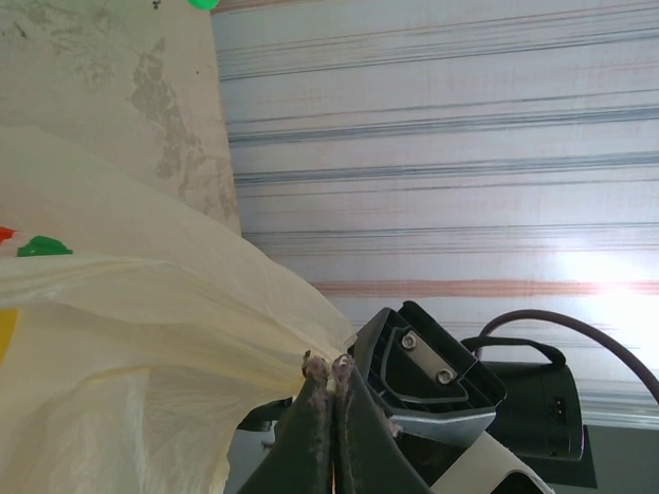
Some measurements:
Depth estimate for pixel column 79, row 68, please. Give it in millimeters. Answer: 375 mm
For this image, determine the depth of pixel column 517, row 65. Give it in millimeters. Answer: 642 mm
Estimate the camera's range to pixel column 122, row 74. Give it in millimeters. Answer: 432 mm
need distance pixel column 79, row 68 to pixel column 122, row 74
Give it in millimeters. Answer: 60 mm
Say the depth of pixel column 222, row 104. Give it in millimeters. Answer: 671 mm
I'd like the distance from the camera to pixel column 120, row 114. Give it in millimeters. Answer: 430 mm
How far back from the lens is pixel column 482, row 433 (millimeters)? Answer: 195 mm
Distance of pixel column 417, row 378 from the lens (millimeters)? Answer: 194 mm
